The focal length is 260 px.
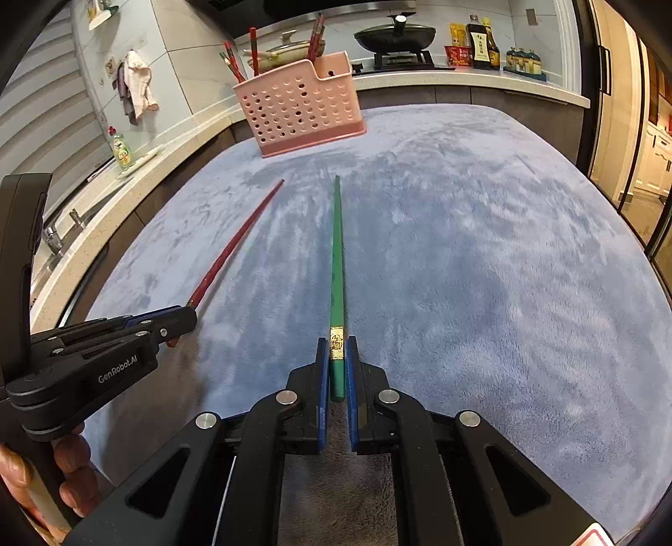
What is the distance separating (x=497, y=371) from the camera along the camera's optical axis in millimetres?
107

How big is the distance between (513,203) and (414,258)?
115 millimetres

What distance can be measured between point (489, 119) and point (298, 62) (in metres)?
0.328

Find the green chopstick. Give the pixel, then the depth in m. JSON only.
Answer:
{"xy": [337, 260], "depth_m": 0.174}

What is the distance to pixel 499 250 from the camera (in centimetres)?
15.4

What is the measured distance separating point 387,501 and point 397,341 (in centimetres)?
8.4

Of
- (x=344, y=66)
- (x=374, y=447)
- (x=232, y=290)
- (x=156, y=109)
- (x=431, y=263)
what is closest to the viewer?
(x=374, y=447)

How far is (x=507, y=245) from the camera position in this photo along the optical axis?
155mm

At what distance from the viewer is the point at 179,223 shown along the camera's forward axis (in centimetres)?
32.2

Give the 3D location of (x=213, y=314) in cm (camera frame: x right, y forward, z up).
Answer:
(-9.6, 18.3, -2.5)

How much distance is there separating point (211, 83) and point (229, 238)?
3.306 ft

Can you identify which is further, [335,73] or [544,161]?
[335,73]

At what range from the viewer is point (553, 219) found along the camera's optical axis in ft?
0.521

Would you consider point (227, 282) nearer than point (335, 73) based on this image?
Yes

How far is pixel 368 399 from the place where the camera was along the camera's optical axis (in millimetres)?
79

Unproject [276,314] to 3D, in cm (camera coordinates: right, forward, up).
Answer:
(-4.0, 16.8, -2.1)

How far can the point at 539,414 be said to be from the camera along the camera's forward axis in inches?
3.33

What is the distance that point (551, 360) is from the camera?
99mm
